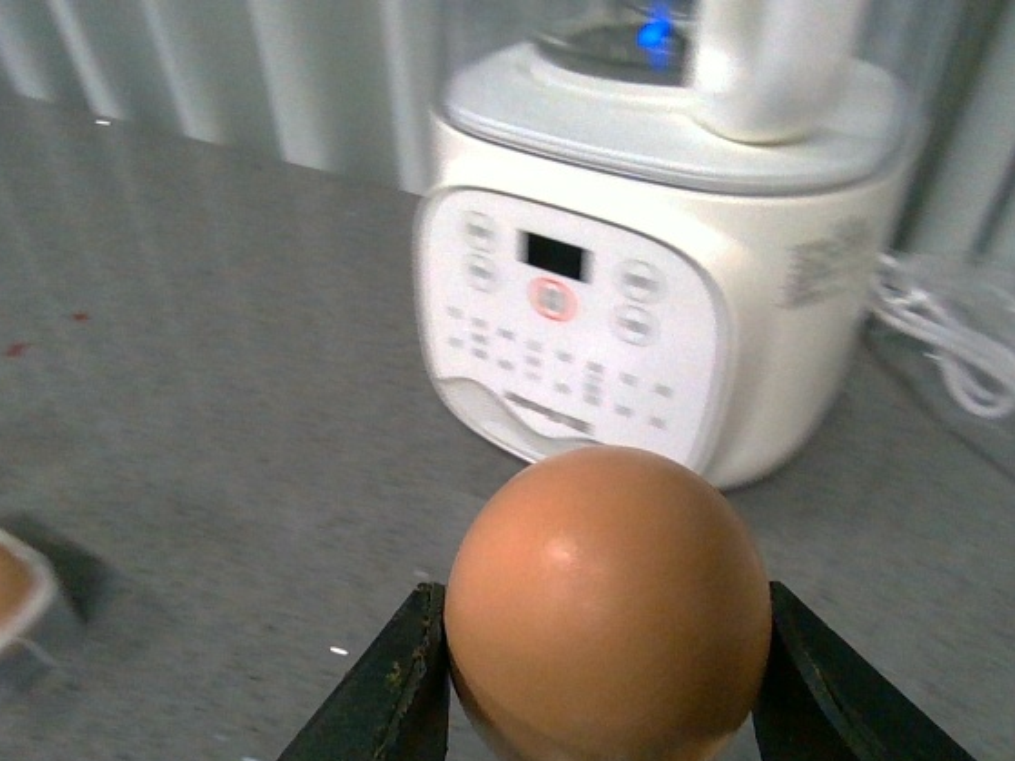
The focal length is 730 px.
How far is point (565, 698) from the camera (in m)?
0.077
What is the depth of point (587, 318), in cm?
29.8
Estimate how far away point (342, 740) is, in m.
0.068
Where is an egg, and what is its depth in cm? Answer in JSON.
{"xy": [609, 616], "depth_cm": 7.7}
